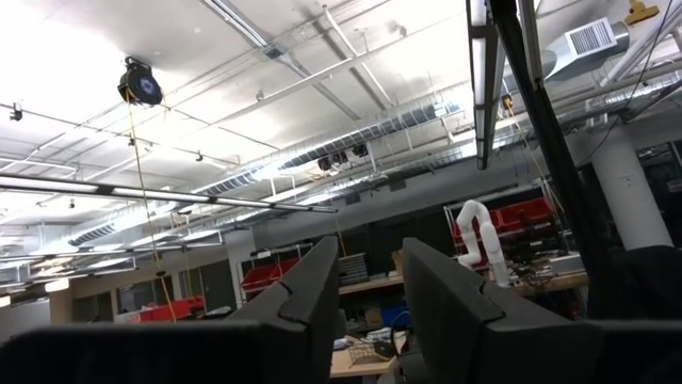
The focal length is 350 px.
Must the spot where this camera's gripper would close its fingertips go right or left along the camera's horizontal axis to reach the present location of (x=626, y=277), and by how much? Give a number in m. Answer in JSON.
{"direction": "right", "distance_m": 1.559}

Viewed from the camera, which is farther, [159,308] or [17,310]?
[17,310]

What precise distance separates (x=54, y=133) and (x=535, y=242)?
4.557 metres

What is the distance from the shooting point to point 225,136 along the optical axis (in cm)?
398.9

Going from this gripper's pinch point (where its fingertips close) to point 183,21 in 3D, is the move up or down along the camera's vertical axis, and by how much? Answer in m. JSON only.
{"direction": "up", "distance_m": 1.191}

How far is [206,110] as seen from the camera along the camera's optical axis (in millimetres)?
3395

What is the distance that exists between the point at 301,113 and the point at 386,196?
1.949 meters

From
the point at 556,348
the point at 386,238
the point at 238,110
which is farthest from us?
the point at 386,238

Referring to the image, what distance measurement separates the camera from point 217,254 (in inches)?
209.53

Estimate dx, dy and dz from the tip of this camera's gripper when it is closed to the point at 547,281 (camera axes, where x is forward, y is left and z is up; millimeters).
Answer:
(2037, -1267, -520)

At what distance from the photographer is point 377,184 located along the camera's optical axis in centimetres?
522.0

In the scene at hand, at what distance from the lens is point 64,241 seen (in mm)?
5156

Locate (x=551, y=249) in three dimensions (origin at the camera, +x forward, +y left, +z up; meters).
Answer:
(3.094, -1.879, -0.488)

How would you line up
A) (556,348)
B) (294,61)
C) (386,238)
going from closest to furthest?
(556,348) → (294,61) → (386,238)

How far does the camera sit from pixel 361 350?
224.4 centimetres

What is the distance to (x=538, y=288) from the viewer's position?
2.164 m

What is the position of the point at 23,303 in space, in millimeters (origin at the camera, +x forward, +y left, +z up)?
(5029, 4703, -1594)

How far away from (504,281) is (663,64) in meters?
4.153

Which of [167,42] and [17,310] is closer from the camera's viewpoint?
[167,42]

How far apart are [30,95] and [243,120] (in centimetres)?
174.2

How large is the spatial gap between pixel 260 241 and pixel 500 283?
12.689ft

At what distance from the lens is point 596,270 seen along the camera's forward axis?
0.639m

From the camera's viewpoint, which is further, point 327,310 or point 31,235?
point 31,235

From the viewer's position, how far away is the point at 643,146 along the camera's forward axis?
4983 millimetres

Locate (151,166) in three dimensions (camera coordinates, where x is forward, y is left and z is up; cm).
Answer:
(426.7, 238.6, 35.0)

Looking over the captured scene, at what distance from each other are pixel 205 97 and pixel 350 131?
5.748 feet

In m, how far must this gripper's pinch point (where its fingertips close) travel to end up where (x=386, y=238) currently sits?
4.879
